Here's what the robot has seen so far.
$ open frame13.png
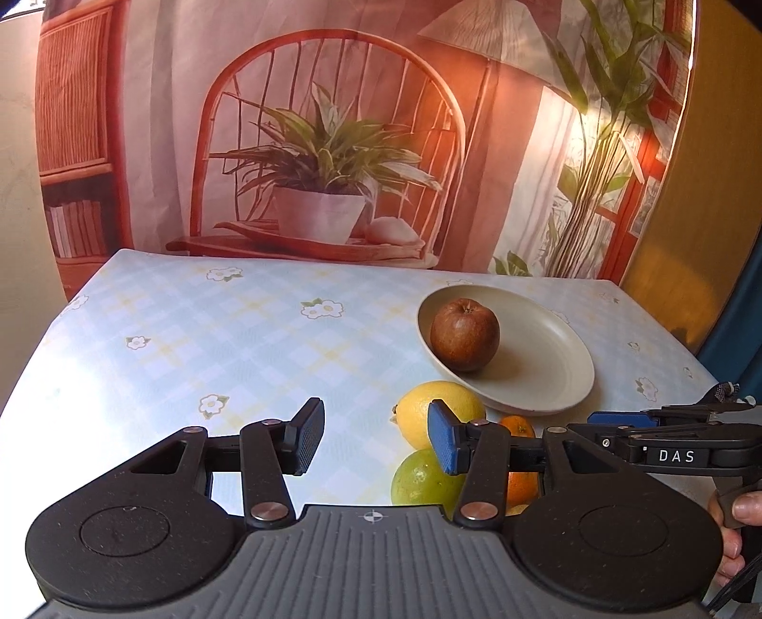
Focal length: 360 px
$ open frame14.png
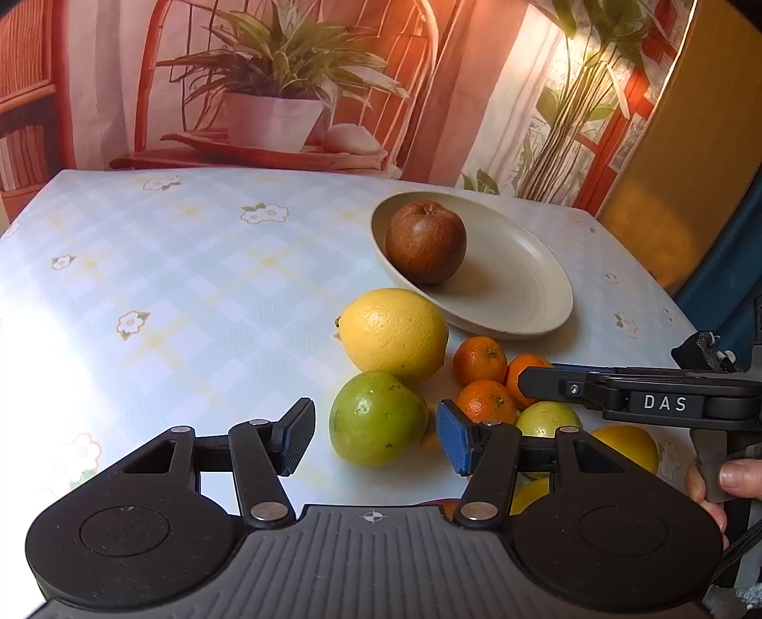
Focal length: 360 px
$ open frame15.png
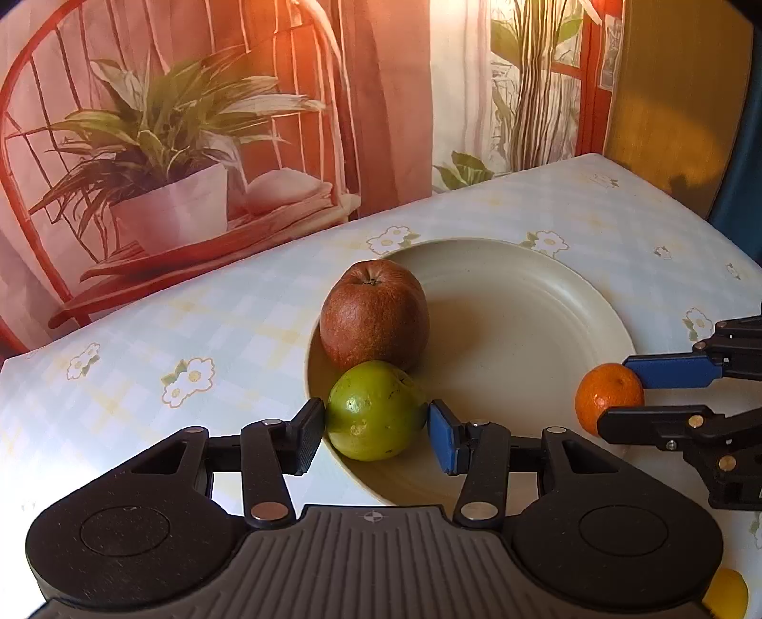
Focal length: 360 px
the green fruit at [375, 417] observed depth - 141 mm.
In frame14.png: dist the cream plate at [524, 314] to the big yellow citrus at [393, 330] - 160 mm.
